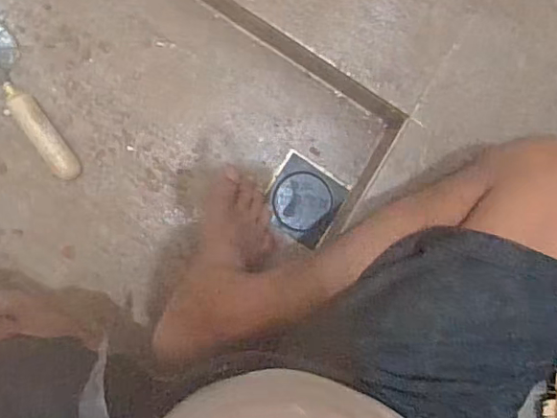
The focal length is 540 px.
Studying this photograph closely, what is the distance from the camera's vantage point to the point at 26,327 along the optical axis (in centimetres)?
70.0

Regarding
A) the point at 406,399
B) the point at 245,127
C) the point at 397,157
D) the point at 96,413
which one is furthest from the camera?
the point at 245,127

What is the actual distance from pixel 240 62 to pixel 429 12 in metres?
0.249

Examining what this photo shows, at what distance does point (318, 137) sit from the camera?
0.736m

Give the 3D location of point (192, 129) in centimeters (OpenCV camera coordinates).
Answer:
(-11.3, -10.5, 71.8)

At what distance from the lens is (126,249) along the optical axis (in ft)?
2.366

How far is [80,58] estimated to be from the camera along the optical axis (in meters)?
0.700

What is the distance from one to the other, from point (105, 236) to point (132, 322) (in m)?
0.119

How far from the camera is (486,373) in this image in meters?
0.492

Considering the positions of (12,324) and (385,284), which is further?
(12,324)

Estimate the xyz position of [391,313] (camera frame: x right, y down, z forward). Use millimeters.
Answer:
(105, 96, 495)

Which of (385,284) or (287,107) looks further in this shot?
(287,107)

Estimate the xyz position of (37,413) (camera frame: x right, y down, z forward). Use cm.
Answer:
(-17.6, 15.0, 40.6)

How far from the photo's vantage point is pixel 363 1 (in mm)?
637

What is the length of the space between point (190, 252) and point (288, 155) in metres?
0.184

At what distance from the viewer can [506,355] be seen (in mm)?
493

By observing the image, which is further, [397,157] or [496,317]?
[397,157]

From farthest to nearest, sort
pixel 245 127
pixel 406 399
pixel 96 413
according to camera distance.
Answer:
pixel 245 127
pixel 406 399
pixel 96 413

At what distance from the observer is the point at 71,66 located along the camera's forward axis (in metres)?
0.700

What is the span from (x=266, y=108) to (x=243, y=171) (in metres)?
0.089

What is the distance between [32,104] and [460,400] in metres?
0.577

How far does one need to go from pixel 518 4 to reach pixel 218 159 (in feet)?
1.404

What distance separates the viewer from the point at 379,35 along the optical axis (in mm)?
639
